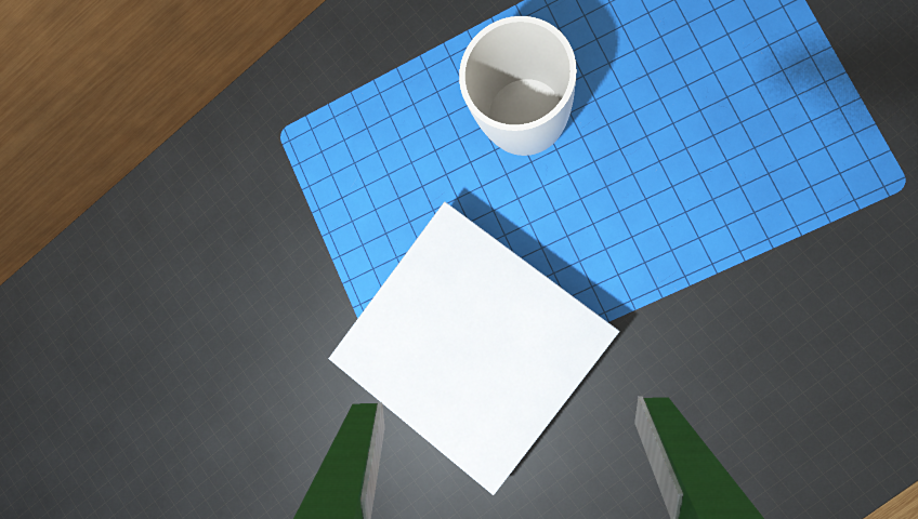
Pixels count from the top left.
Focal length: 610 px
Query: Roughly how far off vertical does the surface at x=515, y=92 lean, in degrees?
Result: around 90 degrees
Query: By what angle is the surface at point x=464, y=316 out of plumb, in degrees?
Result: around 90 degrees
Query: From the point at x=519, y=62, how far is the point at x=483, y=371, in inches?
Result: around 10.5 inches
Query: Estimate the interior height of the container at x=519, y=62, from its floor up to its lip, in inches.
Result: around 4.2 inches
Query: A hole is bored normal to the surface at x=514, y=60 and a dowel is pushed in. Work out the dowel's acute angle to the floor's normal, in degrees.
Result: around 86 degrees
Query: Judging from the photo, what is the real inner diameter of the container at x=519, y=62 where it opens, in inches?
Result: around 3.1 inches
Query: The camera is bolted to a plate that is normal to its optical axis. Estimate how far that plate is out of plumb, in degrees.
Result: around 80 degrees
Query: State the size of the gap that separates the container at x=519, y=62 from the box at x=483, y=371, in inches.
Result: around 2.6 inches
